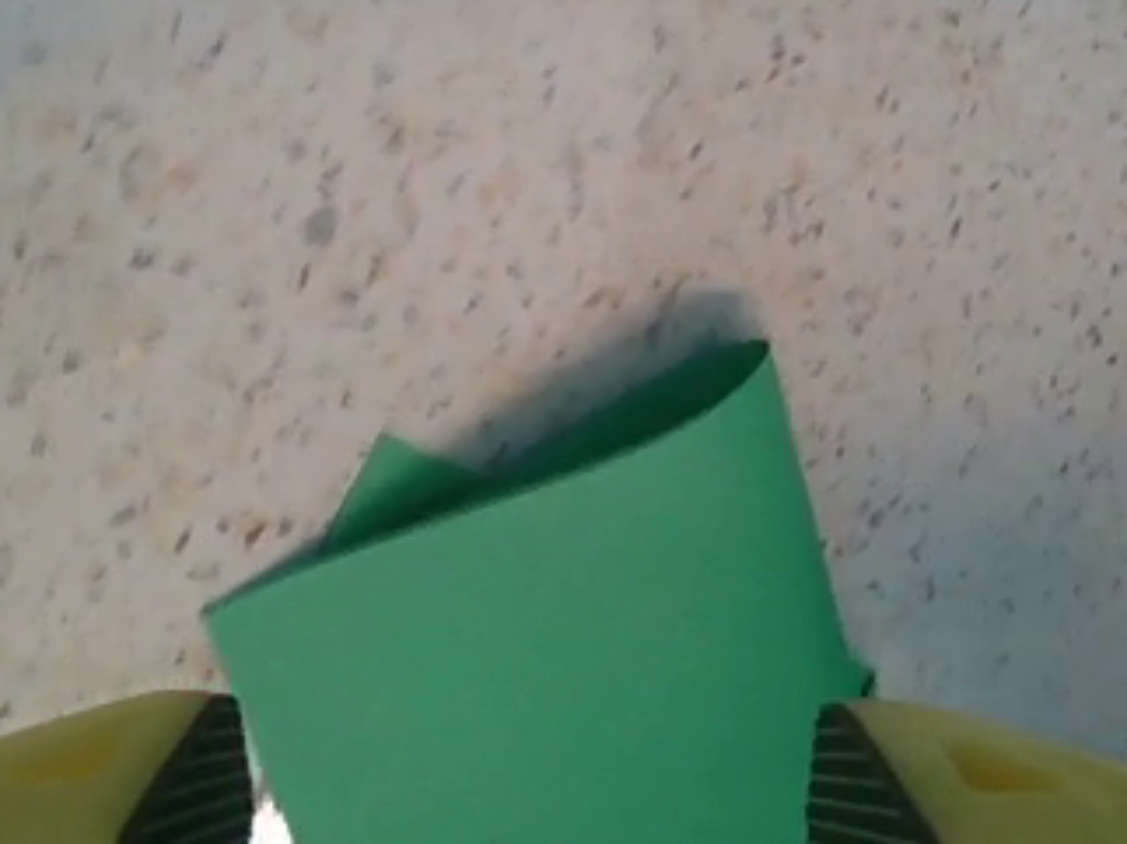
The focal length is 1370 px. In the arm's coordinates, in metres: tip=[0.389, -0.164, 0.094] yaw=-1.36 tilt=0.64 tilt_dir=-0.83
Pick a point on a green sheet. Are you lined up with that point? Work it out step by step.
Green sheet: at (537, 681)
Spot straight below the gripper: (160, 451)
Gap right in the image ≈ 0.051 m
Gap up in the image ≈ -0.040 m
Image right, in the arm's axes = (cos(yaw), sin(yaw)) = (cos(-1.36), sin(-1.36)) = (0.209, -0.978)
Image up, in the arm's axes = (-sin(yaw), cos(yaw)) = (0.978, 0.209)
Move = gap right · image right + gap up · image up = 0.051 · (0.209, -0.978) + (-0.040) · (0.978, 0.209) = (-0.028, -0.058) m
New position = tip + move = (0.389, -0.164) + (-0.028, -0.058) = (0.361, -0.222) m
Length of the move = √((-0.028)² + (-0.058)²) = 0.064 m
Lined up (within 0.02 m)? 0.064 ≥ 0.02, so no
